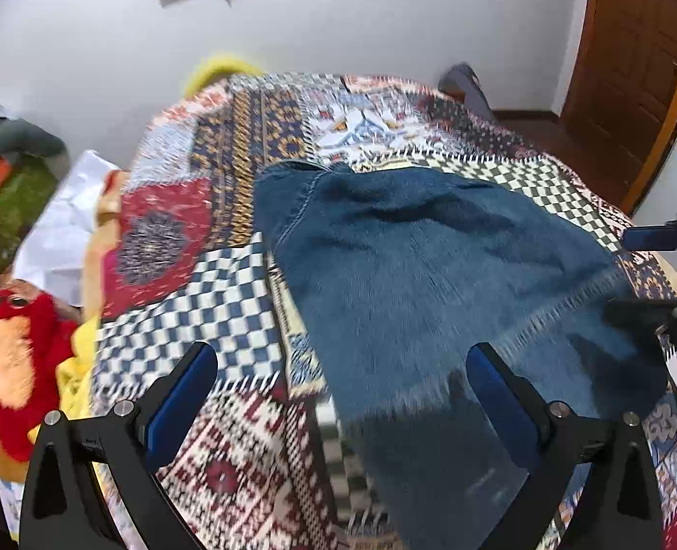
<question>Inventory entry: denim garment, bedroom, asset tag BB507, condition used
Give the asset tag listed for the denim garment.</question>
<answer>BB507</answer>
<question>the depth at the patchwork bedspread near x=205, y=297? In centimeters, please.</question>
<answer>25.7 cm</answer>
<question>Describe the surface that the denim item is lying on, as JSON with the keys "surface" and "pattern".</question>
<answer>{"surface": "fabric cover", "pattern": "patchwork"}</answer>
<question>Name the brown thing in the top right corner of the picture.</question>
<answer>A wooden door</answer>
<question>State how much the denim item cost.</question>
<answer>Can't tell from the photo</answer>
